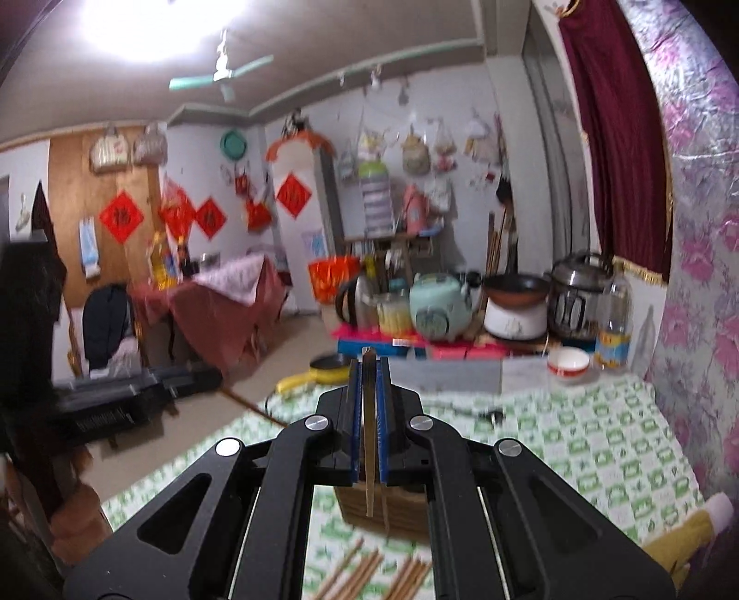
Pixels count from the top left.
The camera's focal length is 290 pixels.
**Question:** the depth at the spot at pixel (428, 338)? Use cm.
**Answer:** 96.8 cm from the camera.

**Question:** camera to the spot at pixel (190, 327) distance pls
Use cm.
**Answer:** Roughly 137.8 cm from the viewpoint.

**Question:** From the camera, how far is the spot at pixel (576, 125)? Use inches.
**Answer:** Close to 59.0 in.

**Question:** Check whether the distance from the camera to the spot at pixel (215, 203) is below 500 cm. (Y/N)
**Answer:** Y.

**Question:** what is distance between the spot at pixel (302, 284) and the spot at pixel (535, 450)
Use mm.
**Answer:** Roughly 2632 mm.

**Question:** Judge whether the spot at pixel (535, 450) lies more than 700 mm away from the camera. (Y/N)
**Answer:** N.

